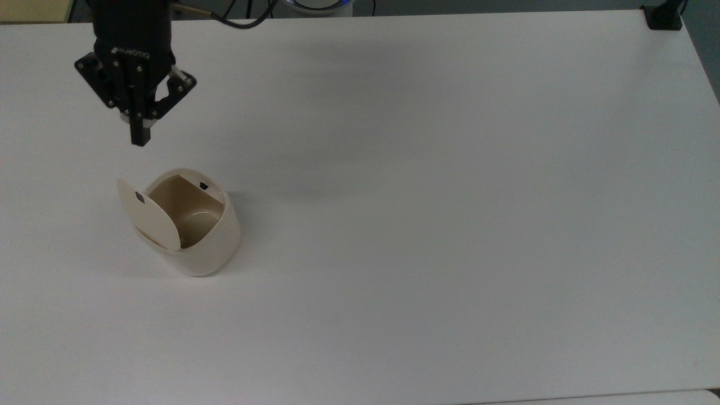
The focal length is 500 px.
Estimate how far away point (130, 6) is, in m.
0.469
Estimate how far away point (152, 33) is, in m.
0.495
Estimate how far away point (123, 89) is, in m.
0.541
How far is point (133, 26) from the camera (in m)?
0.481
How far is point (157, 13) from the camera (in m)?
0.488
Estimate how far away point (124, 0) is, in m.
0.475
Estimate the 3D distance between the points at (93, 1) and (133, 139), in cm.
16.4
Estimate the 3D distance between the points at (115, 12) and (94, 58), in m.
0.090
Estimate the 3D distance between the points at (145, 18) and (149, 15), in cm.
0.5
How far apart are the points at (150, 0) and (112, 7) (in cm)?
4.5
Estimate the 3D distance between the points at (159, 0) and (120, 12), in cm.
4.0
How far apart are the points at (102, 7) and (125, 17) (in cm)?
2.2
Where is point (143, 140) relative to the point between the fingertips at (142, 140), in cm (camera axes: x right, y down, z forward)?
0.6, 0.2, -1.2
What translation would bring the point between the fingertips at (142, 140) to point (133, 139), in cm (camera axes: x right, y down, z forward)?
-0.6, 0.1, -1.2
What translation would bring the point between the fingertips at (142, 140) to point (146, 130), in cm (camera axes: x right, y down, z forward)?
1.2, -0.9, -1.7
